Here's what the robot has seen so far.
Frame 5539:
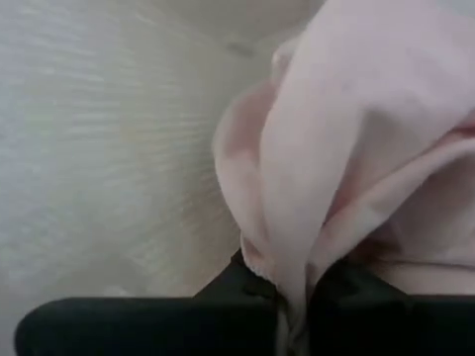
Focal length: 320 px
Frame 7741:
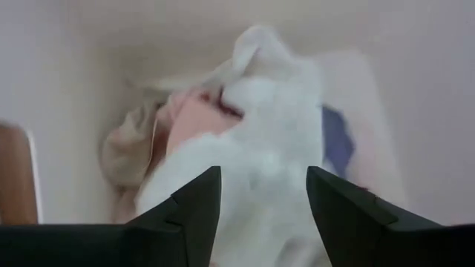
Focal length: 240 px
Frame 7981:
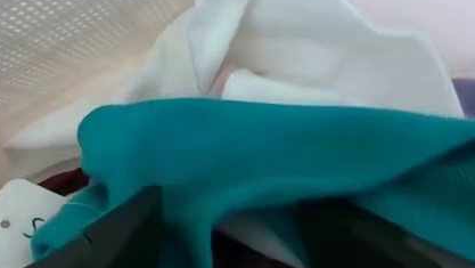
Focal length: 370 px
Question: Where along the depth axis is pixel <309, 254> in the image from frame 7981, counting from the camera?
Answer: Roughly 9.5 centimetres

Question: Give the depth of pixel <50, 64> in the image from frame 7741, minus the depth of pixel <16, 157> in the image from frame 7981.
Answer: -4.5 centimetres

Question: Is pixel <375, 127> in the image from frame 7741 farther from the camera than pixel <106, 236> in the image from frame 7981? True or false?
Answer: True

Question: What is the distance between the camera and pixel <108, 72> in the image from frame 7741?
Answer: Roughly 23.6 centimetres

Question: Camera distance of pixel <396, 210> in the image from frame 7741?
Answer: Roughly 6.5 centimetres

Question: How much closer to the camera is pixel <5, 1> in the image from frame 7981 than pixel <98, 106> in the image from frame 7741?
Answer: 9.6 centimetres

